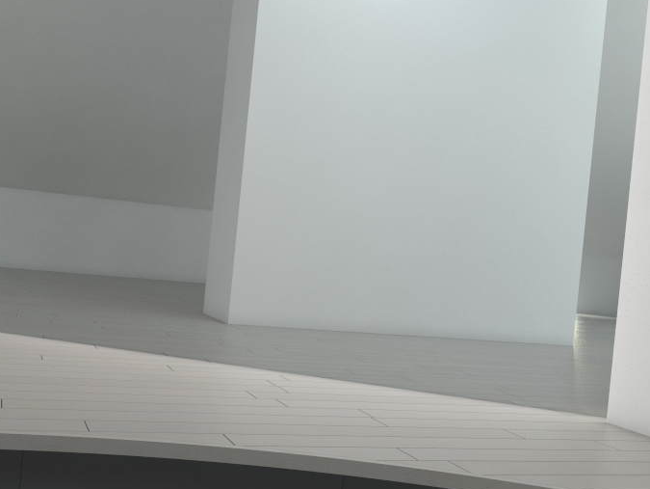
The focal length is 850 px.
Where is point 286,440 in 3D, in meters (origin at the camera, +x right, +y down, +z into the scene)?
(-0.10, 0.52, 2.24)

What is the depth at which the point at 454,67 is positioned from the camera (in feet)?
19.6

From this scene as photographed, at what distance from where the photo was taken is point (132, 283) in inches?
357

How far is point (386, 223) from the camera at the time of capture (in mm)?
5803

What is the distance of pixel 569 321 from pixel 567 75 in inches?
71.2

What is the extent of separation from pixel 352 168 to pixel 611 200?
6.92m

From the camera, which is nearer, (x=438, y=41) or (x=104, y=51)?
(x=438, y=41)

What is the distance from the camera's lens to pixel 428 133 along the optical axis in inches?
232

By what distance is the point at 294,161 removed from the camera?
18.2 ft

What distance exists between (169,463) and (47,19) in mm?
6731

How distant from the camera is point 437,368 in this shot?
4.13 m

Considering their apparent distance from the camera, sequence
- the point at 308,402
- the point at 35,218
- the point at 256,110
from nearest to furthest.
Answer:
1. the point at 308,402
2. the point at 256,110
3. the point at 35,218

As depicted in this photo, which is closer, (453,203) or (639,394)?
(639,394)

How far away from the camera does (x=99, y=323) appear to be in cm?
469

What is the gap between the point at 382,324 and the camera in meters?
5.81

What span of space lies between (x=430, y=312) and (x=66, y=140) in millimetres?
5064

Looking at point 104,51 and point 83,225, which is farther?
point 83,225

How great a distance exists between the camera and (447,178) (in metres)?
5.96

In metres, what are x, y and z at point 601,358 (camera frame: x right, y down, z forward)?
(1.80, 0.74, 5.57)

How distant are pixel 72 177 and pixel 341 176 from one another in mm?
5035

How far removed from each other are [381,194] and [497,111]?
1079 millimetres

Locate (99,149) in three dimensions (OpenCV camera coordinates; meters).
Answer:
(-2.48, -1.05, 9.39)

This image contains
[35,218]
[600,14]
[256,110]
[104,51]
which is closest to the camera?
[256,110]
